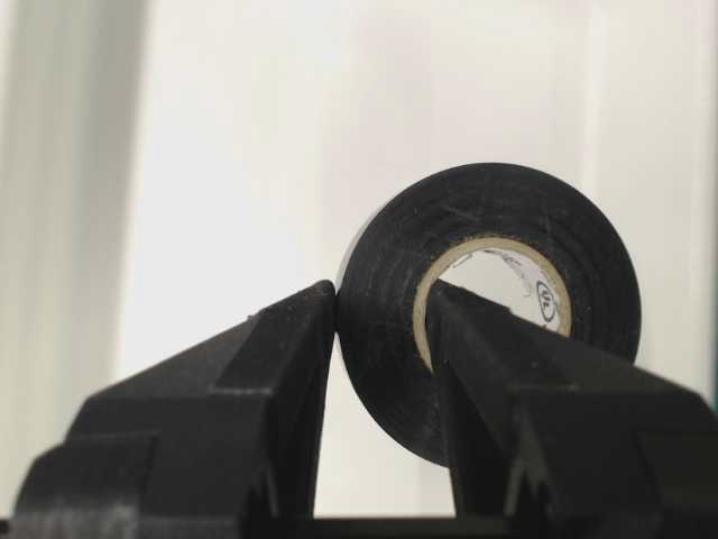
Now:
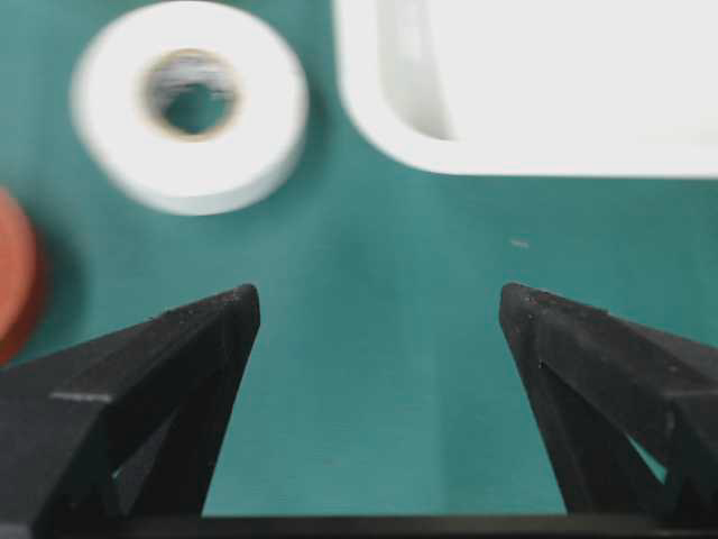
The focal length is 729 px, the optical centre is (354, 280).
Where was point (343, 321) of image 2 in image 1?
out of view
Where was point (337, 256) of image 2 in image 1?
out of view
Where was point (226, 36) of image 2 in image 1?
out of view
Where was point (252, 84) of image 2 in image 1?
out of view
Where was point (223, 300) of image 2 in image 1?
on the gripper
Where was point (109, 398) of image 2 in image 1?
on the gripper
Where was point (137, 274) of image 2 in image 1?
out of view
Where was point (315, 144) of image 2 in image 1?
out of view
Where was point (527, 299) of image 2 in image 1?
on the gripper
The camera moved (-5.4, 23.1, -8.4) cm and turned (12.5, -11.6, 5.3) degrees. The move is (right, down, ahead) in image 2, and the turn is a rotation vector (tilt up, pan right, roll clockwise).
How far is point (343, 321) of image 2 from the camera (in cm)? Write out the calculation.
Match in image 1: out of view, so can't triangulate
Estimated depth ≈ 25.7 cm
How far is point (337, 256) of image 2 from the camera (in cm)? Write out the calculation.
Match in image 1: out of view, so can't triangulate
Estimated depth ≈ 26.3 cm
